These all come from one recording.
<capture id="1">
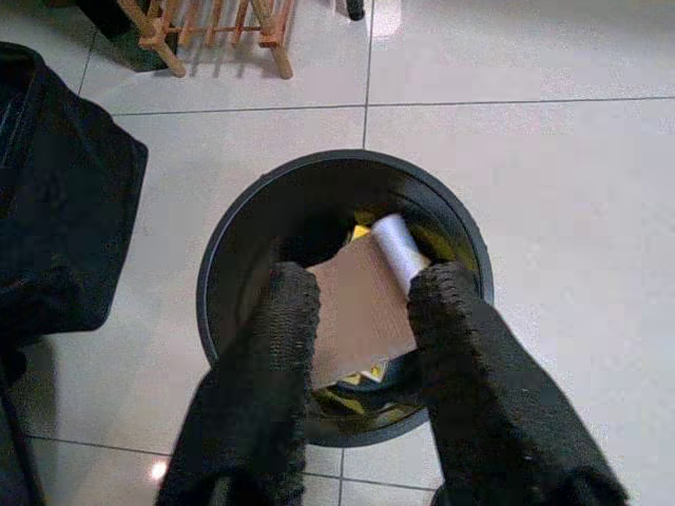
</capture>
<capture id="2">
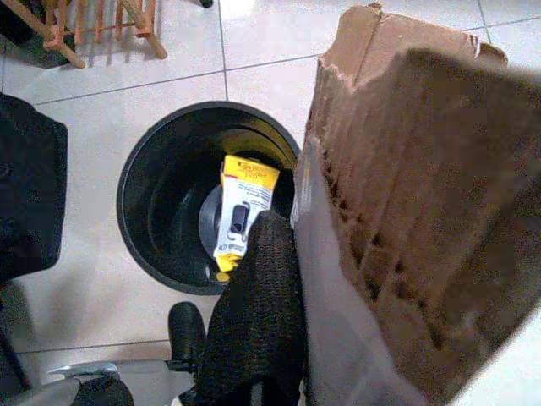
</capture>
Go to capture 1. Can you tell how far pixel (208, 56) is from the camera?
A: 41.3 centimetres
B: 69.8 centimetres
B
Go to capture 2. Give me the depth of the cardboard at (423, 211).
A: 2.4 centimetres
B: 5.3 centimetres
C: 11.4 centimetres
B
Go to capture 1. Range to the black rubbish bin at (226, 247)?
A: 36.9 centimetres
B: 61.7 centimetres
A
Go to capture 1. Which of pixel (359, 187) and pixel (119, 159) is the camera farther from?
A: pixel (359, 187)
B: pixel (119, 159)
B
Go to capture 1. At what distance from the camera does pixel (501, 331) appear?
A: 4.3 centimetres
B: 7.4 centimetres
B
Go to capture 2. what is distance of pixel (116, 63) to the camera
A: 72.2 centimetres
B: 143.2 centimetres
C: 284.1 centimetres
A
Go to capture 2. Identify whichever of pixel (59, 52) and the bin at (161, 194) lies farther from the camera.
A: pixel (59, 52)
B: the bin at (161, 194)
A
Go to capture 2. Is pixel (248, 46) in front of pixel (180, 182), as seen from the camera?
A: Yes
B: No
B
